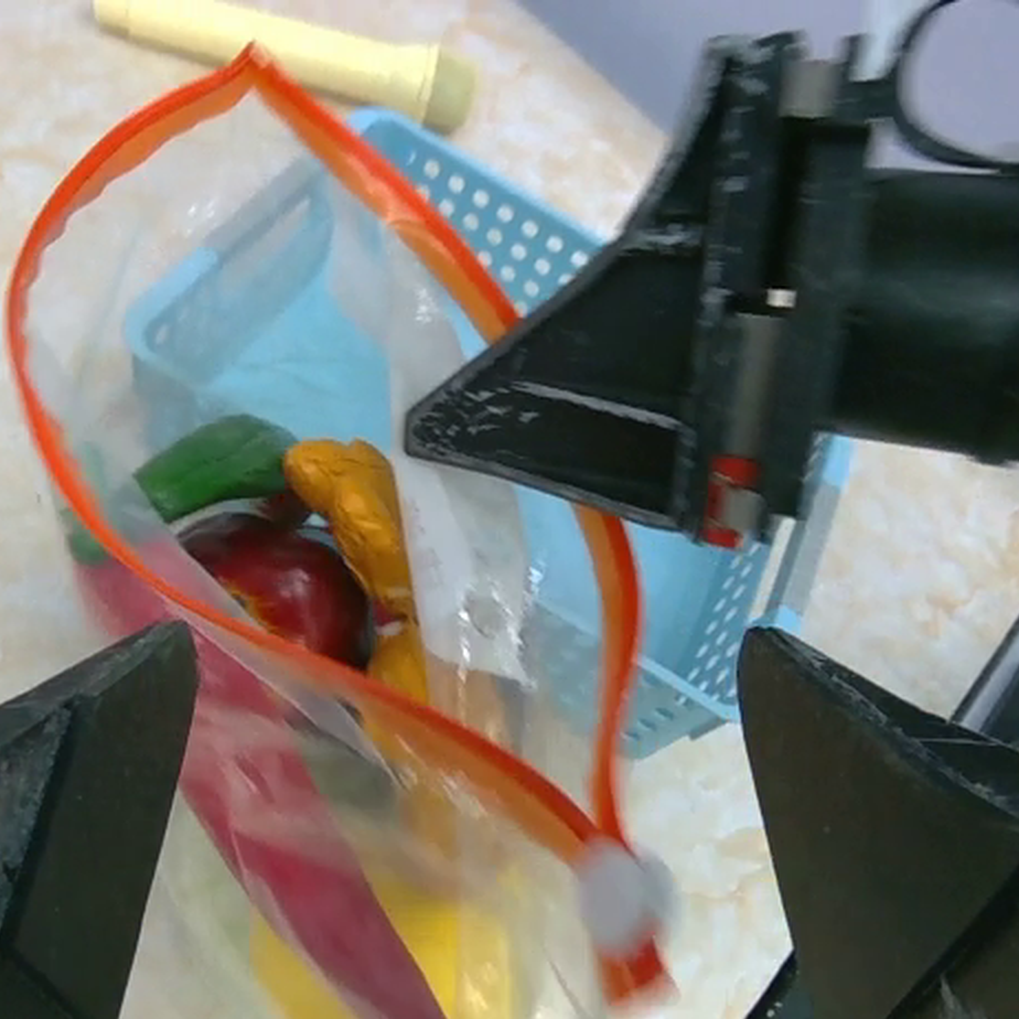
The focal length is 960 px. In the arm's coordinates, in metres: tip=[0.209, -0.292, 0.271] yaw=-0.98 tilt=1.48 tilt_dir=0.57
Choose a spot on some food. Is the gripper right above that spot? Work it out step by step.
Food: pixel (270, 561)
Going straight down, the gripper lands at: (408, 730)
Error right in the image ~ -0.026 m
Error up in the image ~ 0.068 m
Image right, in the arm's axes = (cos(yaw), sin(yaw)) = (cos(-0.98), sin(-0.98)) = (0.557, -0.830)
Image up, in the arm's axes = (-sin(yaw), cos(yaw)) = (0.830, 0.557)
Move = error right * image right + error up * image up = -0.026 * (0.557, -0.830) + 0.068 * (0.830, 0.557) = (0.042, 0.059) m
Goal = tip + move = (0.209, -0.292) + (0.042, 0.059) = (0.251, -0.233) m
Length of the move = sqrt(0.042**2 + 0.059**2) = 0.072 m
Lined up (within 0.02 m)? 0.072 >= 0.02, so no
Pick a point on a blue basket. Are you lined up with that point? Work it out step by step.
Blue basket: pixel (245, 292)
Going straight down, the gripper lands at: (408, 730)
Error right in the image ~ -0.049 m
Error up in the image ~ 0.274 m
Image right, in the arm's axes = (cos(yaw), sin(yaw)) = (cos(-0.98), sin(-0.98)) = (0.557, -0.830)
Image up, in the arm's axes = (-sin(yaw), cos(yaw)) = (0.830, 0.557)
Move = error right * image right + error up * image up = -0.049 * (0.557, -0.830) + 0.274 * (0.830, 0.557) = (0.200, 0.193) m
Goal = tip + move = (0.209, -0.292) + (0.200, 0.193) = (0.409, -0.099) m
Length of the move = sqrt(0.200**2 + 0.193**2) = 0.278 m
Lined up (within 0.02 m)? 0.278 >= 0.02, so no
